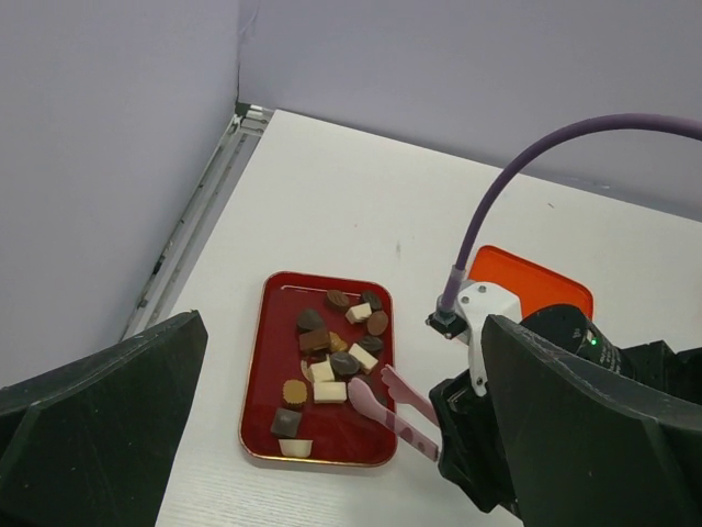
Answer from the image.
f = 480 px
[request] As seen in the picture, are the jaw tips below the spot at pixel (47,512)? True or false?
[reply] False.
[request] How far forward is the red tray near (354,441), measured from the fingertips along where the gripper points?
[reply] Estimated 10 centimeters.
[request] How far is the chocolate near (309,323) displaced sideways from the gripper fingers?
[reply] Best guess: 6 centimeters left.
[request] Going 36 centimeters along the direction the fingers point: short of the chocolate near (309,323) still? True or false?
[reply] false
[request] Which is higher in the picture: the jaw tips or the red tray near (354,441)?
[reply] The jaw tips are higher in the picture.
